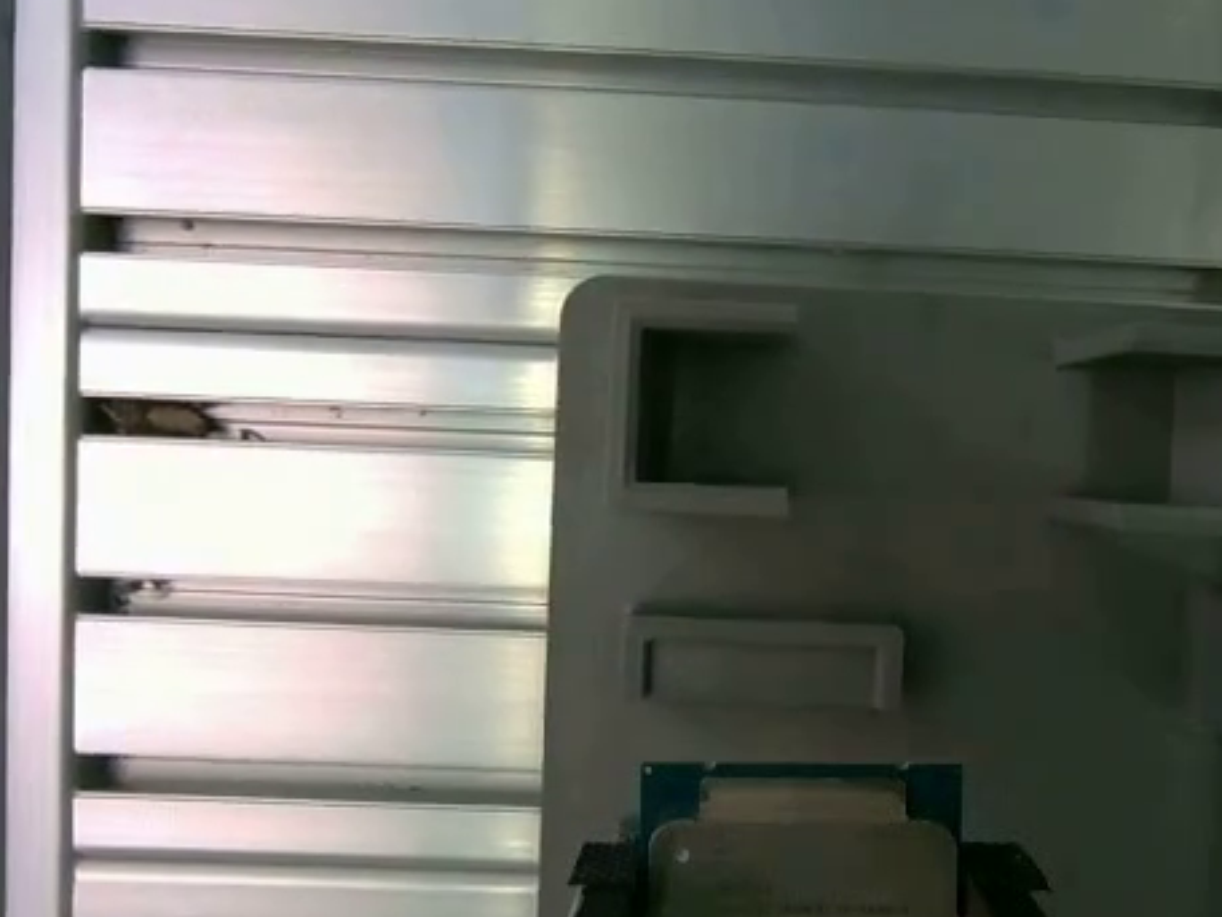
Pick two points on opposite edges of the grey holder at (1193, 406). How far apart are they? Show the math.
Real span ≈ 3.9 cm
Edge pixels: (1171, 534), (1177, 325)
Apparent span = sqrt((1177 - 1171)^2 + (534 - 325)^2) = 209 px
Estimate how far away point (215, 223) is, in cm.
23.2
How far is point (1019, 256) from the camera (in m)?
0.24
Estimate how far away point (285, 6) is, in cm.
22.8
